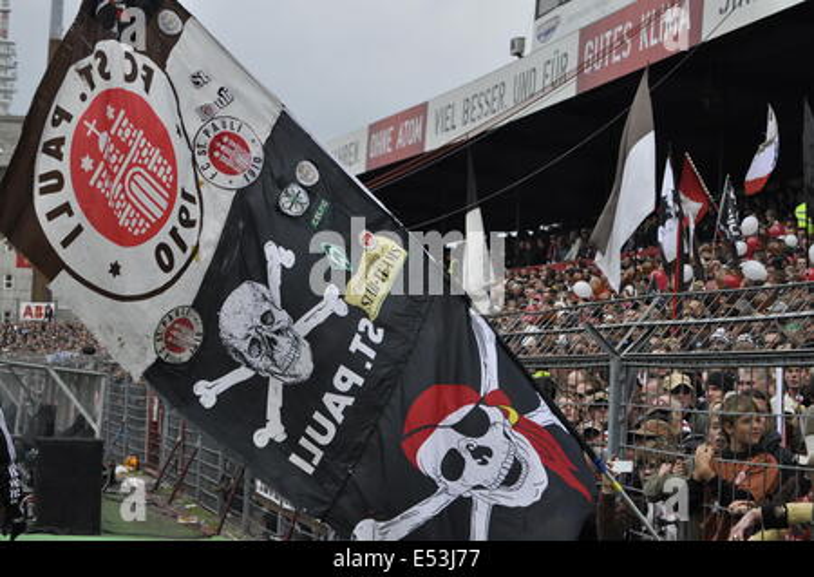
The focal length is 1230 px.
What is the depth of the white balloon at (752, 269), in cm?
1093.8
